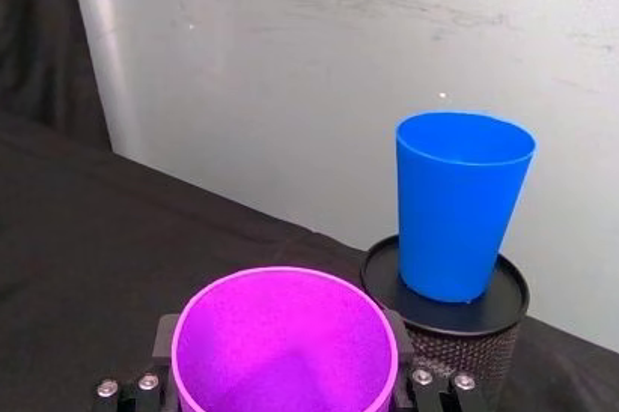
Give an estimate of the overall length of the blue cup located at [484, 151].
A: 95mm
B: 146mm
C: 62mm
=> A
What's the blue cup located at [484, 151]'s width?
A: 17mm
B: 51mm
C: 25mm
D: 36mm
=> B
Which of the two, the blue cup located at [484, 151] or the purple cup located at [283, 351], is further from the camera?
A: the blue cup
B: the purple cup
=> A
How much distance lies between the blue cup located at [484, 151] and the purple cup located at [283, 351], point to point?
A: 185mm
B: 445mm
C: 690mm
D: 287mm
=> A
